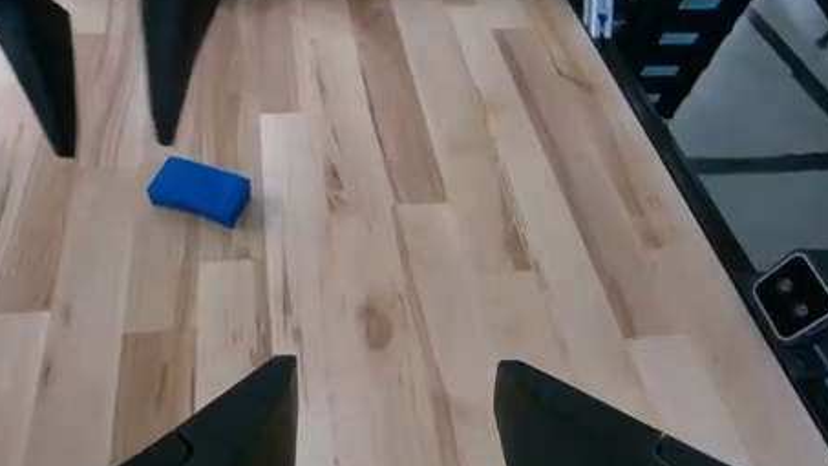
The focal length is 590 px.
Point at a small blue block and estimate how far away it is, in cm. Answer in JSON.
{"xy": [200, 189], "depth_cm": 39.8}
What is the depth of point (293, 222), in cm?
40.8
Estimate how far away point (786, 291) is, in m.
0.363
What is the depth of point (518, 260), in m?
0.402
